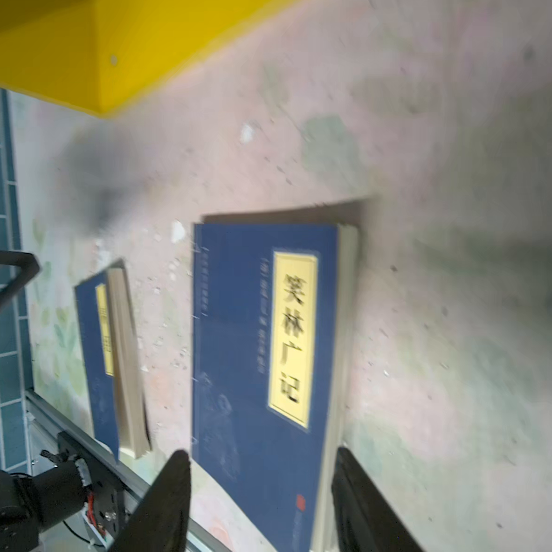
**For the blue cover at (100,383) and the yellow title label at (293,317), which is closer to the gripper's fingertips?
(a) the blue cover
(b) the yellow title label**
b

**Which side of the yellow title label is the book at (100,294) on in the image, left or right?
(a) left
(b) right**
a

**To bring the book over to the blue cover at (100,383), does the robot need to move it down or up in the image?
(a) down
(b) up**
a

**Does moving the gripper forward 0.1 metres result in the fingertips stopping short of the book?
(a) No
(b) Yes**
b

